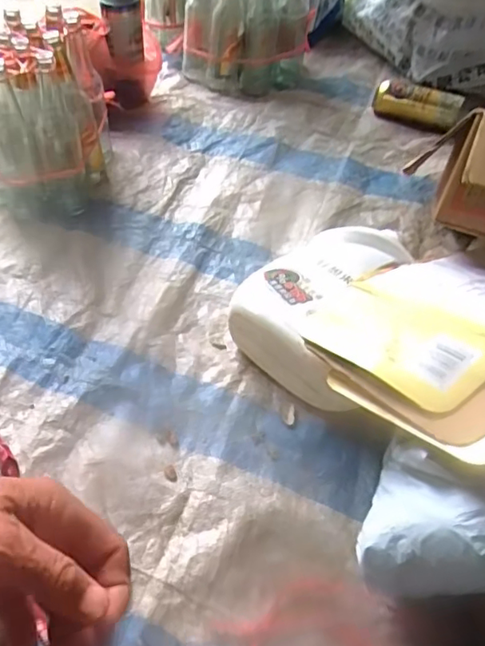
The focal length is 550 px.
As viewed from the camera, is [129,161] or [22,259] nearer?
[22,259]

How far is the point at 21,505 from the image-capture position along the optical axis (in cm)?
28.8

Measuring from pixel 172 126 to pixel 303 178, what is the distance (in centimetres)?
28.9

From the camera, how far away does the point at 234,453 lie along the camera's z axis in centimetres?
66.7

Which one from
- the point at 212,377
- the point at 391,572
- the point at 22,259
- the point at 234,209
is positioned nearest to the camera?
the point at 391,572

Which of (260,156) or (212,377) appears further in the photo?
(260,156)

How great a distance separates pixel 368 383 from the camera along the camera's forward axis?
573mm

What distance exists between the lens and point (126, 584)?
0.308 metres

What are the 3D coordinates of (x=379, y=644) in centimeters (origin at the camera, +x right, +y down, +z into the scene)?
(12.9, 31.3, 56.8)

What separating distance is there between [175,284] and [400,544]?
0.470 m

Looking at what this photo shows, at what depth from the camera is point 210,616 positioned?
1.840 feet

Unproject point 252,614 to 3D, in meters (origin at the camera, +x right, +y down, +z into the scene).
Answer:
(0.005, 0.296, 0.574)

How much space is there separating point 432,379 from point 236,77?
35.82 inches

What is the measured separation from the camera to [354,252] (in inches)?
30.64

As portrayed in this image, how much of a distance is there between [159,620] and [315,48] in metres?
1.289

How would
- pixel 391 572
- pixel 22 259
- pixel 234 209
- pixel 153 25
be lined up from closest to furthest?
pixel 391 572 → pixel 22 259 → pixel 234 209 → pixel 153 25

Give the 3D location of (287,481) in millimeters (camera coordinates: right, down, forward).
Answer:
(47, 184, 660)

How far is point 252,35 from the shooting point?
3.782ft

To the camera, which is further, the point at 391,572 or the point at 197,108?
the point at 197,108

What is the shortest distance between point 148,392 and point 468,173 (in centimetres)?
45.7

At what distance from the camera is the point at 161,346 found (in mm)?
759

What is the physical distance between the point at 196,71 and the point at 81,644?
118.3cm

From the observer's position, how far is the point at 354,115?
1.183 metres
